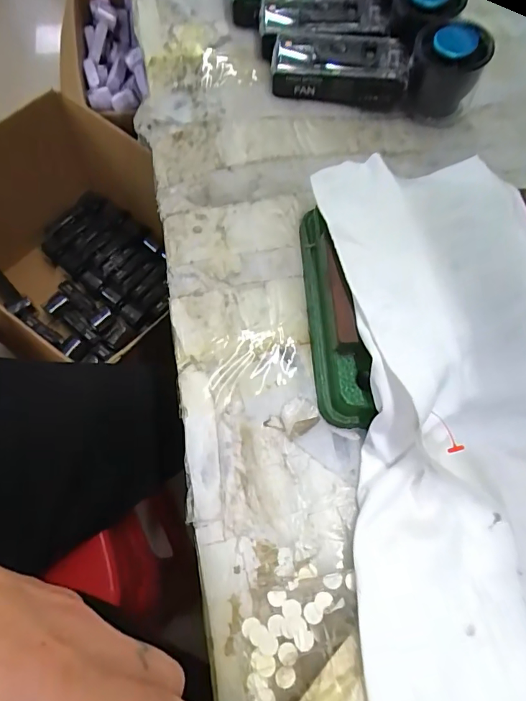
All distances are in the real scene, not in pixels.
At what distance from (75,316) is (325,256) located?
931 millimetres

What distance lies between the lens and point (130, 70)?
1.074 meters

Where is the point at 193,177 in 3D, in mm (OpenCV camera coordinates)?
(-50, -123, 322)

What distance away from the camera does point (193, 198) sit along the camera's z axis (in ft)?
1.061

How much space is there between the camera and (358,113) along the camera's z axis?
35.6 cm

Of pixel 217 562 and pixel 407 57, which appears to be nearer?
pixel 217 562

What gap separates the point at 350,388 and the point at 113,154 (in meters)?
1.018

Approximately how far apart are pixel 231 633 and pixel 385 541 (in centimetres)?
8.9

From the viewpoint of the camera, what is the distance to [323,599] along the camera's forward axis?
22.2 centimetres

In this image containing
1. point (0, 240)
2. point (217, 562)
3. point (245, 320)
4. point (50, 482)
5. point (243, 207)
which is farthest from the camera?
point (0, 240)

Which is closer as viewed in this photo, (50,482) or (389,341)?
(389,341)

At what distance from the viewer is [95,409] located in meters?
0.536

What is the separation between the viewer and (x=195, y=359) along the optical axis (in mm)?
280

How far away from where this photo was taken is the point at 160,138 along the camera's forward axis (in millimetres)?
344

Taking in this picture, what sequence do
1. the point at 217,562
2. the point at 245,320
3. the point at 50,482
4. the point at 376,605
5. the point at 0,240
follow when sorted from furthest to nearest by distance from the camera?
the point at 0,240, the point at 50,482, the point at 245,320, the point at 217,562, the point at 376,605

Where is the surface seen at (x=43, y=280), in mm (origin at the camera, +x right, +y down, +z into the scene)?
(-543, -173, 1114)

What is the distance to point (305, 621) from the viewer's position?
221 mm

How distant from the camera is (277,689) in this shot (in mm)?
210

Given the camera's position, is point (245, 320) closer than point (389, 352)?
No

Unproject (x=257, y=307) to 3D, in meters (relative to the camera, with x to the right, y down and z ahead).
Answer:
(-0.004, -0.028, 0.294)

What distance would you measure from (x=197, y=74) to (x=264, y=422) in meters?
0.286

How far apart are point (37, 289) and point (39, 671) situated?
3.551 ft

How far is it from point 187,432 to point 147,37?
0.374m
